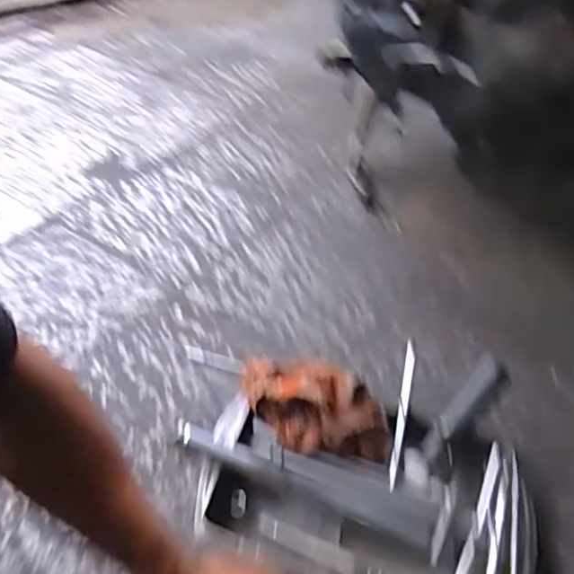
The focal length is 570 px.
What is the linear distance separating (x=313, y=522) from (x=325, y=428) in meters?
0.105

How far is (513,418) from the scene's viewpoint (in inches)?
30.84

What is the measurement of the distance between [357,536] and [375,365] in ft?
0.876

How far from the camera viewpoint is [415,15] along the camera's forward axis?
912 mm

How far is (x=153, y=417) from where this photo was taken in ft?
2.425

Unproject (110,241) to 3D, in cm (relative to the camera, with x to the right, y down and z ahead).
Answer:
(-30.5, -7.9, 98.1)

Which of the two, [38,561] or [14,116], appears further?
[14,116]

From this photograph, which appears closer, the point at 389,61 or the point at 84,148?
the point at 389,61

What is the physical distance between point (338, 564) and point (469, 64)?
0.732 m

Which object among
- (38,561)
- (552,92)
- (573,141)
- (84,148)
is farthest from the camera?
(84,148)

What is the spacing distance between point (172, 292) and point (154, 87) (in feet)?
2.387

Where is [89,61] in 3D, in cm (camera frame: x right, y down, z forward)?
(-51.5, -58.7, 148.7)

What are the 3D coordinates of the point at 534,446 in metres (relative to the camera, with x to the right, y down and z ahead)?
(0.331, 0.215, 0.767)

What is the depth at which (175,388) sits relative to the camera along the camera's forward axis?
77.1 cm

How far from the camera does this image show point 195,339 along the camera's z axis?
84.4cm

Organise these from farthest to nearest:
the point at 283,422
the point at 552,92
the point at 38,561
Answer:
the point at 552,92 > the point at 283,422 > the point at 38,561

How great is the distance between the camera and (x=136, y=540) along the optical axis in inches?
16.54

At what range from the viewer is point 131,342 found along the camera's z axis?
816 mm

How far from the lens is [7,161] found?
1133mm

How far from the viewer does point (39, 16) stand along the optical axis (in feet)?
5.678

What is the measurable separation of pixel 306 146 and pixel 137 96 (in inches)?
18.10

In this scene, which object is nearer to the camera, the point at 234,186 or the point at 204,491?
the point at 204,491

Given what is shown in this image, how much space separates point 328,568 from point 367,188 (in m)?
0.754
